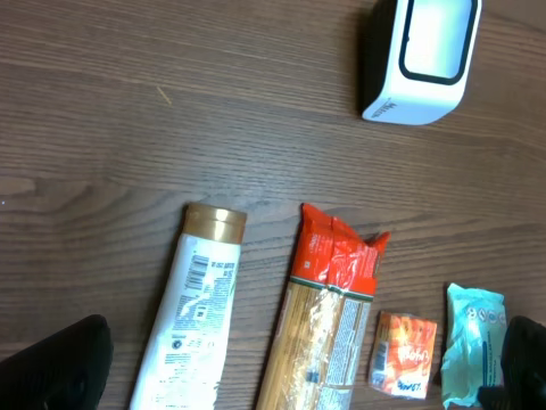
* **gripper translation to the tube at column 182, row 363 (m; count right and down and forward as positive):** [-0.092, 0.162, 0.131]
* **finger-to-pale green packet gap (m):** 0.377
